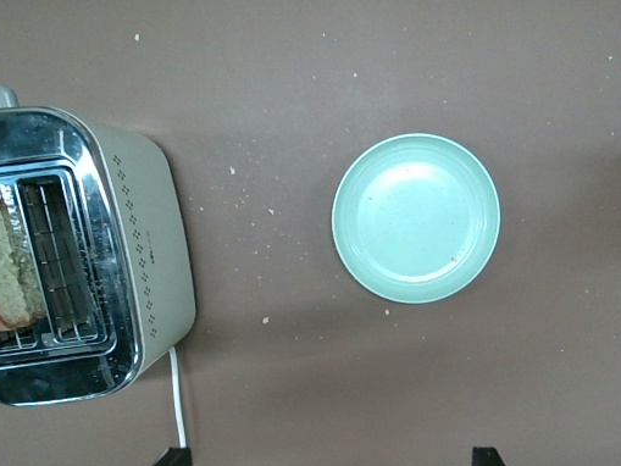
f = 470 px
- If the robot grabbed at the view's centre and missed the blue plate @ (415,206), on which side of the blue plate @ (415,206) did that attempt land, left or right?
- left
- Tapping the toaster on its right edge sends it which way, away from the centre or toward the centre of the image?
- away from the centre
